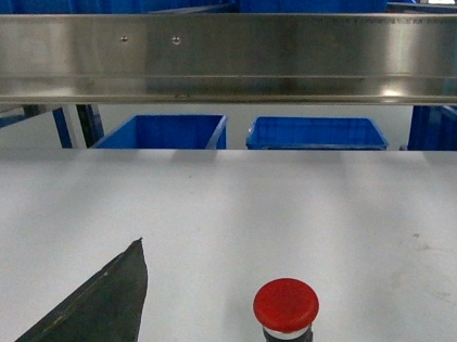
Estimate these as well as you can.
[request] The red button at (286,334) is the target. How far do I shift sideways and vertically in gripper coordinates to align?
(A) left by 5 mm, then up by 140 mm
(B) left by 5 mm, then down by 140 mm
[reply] B
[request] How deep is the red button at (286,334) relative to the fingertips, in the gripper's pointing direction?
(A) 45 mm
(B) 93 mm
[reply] B
